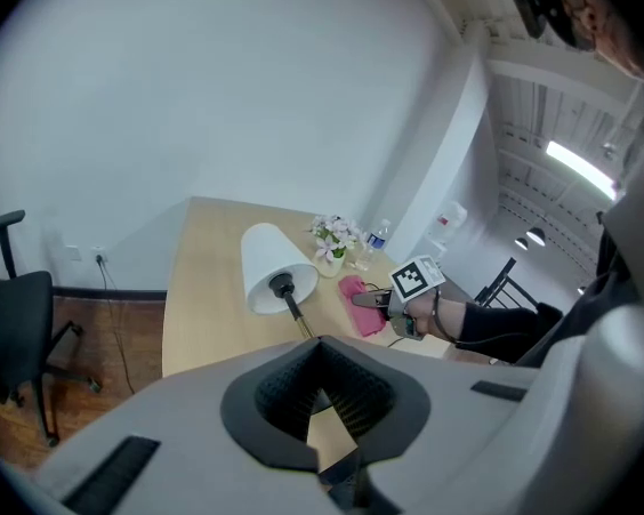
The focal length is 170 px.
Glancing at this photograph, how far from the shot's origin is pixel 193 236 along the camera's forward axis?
47.2 centimetres

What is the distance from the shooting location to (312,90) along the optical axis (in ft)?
2.104

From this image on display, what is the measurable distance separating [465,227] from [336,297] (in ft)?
13.619

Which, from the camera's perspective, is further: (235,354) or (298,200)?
(298,200)

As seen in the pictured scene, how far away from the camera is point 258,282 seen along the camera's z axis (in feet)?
0.944

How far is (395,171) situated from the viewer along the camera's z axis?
125.5cm

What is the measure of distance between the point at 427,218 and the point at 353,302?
4.920ft

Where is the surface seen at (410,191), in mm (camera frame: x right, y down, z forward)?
(681, -502, 1189)

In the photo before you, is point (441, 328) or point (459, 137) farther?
point (459, 137)

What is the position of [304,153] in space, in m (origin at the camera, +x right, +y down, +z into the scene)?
(-0.094, -0.568, 0.845)

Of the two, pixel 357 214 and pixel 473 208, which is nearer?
pixel 357 214

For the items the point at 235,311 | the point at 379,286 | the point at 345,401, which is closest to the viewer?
the point at 345,401

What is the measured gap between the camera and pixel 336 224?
1.702 feet

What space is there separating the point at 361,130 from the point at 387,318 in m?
1.071

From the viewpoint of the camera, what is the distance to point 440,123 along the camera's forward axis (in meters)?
0.920

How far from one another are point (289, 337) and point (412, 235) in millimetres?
1555

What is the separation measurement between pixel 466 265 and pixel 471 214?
5.413 feet

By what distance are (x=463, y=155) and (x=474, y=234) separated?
3788mm

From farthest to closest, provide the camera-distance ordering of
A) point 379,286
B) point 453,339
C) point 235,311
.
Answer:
point 379,286 > point 235,311 > point 453,339

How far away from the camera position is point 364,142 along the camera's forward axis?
38.17 inches

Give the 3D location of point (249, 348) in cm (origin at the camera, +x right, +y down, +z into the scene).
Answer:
(-13.7, 17.6, 29.3)

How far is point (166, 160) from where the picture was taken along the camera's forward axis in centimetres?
52.8

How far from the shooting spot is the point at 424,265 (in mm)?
289
